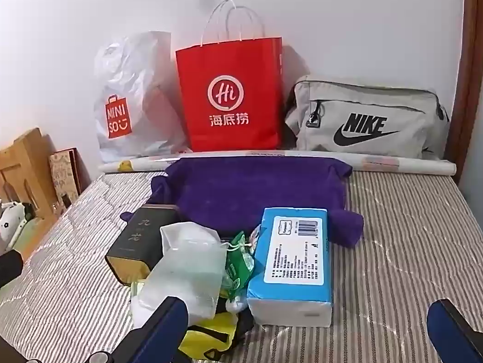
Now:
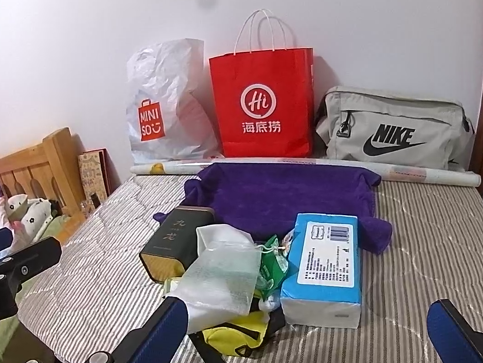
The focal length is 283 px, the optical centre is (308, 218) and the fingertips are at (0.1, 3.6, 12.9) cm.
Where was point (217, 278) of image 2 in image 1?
[181, 279]
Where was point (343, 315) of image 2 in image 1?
[313, 314]
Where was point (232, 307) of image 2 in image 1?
[197, 310]
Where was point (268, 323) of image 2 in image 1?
[236, 324]
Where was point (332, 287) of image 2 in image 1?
[300, 285]
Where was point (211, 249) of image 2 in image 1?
[176, 249]
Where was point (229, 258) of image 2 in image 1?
[194, 258]
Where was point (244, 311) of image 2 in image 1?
[209, 314]
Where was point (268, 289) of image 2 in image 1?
[234, 289]
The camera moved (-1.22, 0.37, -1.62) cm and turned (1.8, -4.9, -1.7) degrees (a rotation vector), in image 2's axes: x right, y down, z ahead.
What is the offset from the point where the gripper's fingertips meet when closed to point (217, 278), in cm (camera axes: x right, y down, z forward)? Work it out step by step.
In image 1: (181, 279)
Lens distortion: too large to triangulate
Estimated depth ≈ 30.8 cm
Right of the camera ≈ -10.5 cm
Down from the camera ≈ 6.9 cm
From the fingertips = (right, down, depth) - fingertips = (-10.5, 6.9, 30.8) - (0.1, 3.6, 12.9) = (-10.6, 3.3, 17.9) cm
Between the fingers? no
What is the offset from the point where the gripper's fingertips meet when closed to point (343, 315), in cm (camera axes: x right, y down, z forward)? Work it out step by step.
In image 1: (313, 314)
Lens distortion: too large to triangulate
Estimated depth ≈ 30.6 cm
Right of the camera ≈ 3.9 cm
Down from the camera ≈ 10.9 cm
From the fingertips = (right, down, depth) - fingertips = (3.9, 10.9, 30.6) - (0.1, 3.6, 12.9) = (3.8, 7.3, 17.7) cm
Between the fingers? no
